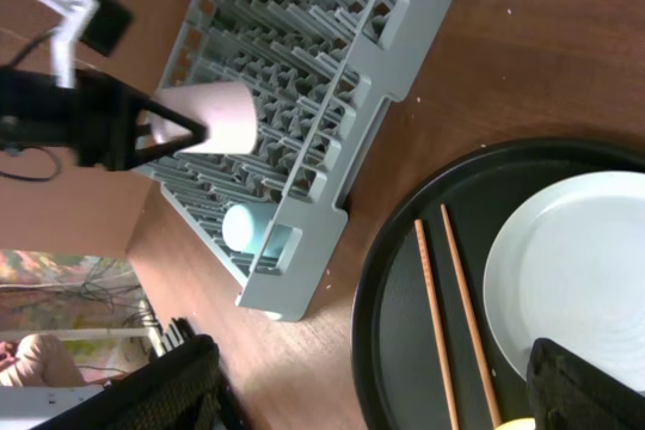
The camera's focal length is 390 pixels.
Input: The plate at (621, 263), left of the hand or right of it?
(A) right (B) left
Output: A
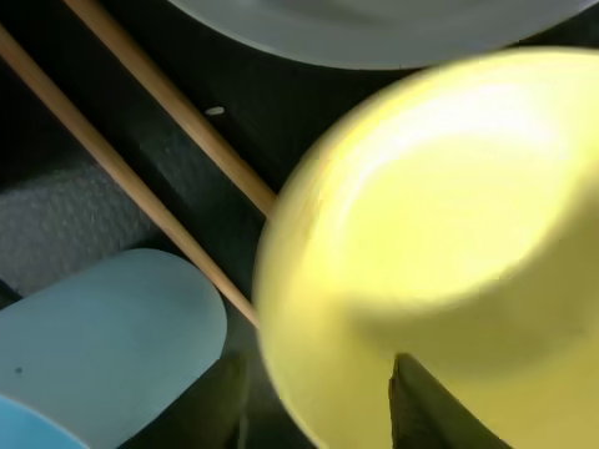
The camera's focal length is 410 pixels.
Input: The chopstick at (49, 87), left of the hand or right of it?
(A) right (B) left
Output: B
